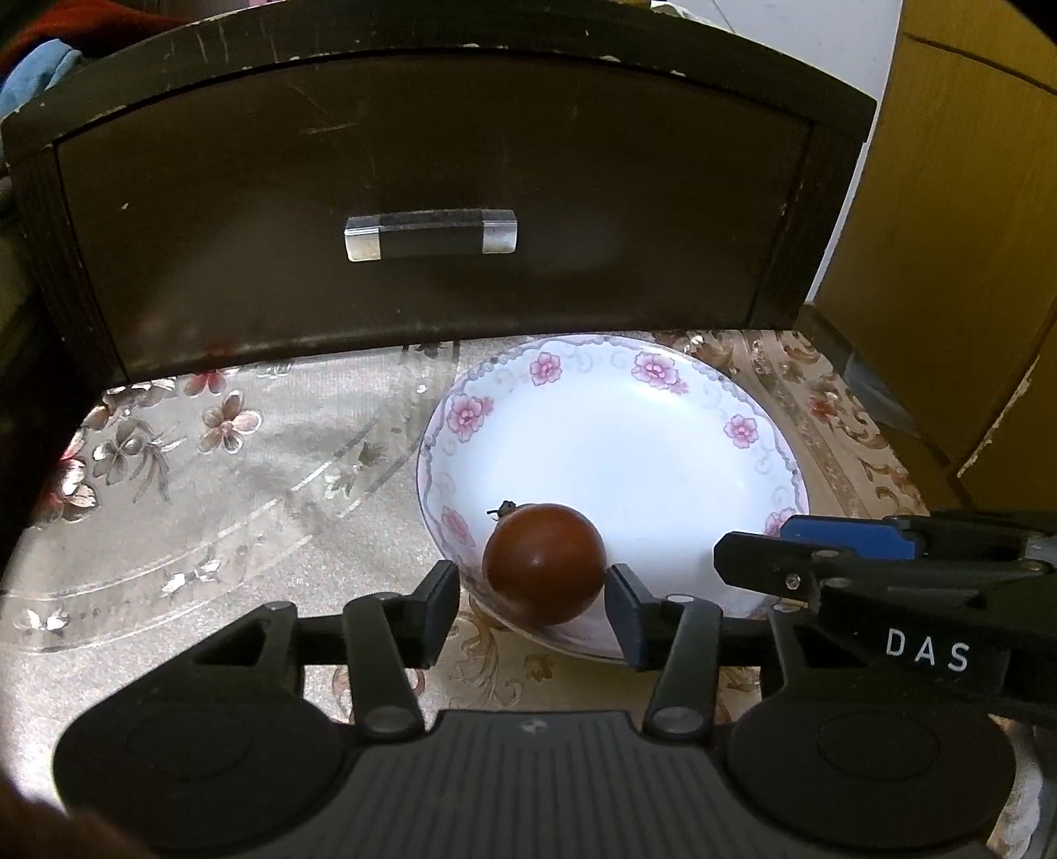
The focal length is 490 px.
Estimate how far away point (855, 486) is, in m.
0.254
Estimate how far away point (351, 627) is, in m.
0.087
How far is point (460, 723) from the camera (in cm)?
5.9
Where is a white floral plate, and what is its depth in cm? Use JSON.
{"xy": [625, 431], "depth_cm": 26.0}
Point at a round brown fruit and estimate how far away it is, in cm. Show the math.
Location: (545, 553)
Endpoints: (483, 556), (603, 570)
Apparent size = sqrt((603 - 483)**2 + (570 - 556)**2) = 121 px
Actual size ~ 3.6 cm
Depth = focal length * actual size / apparent size = 490 * 3.6 / 121 = 14.6 cm
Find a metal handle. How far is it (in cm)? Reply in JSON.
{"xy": [431, 230], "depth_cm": 22.6}
